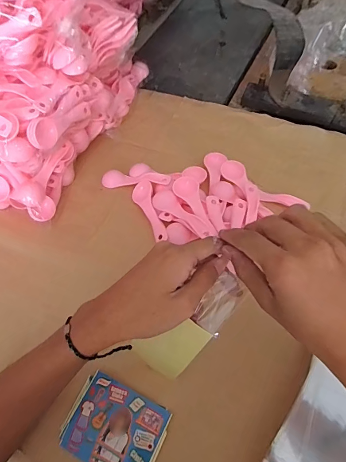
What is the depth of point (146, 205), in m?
0.47
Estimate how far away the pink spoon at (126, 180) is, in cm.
51.4
